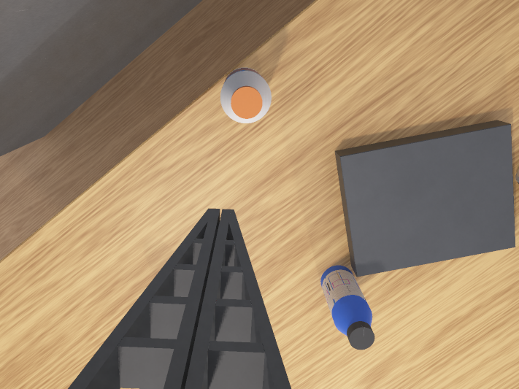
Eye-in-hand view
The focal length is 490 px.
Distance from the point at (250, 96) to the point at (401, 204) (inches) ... 11
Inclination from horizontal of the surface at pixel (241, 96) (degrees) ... 0
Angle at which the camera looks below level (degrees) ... 73
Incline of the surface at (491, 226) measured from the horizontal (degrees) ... 0
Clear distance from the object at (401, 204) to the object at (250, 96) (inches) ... 5
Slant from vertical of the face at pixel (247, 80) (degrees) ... 22
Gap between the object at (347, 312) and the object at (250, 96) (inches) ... 10
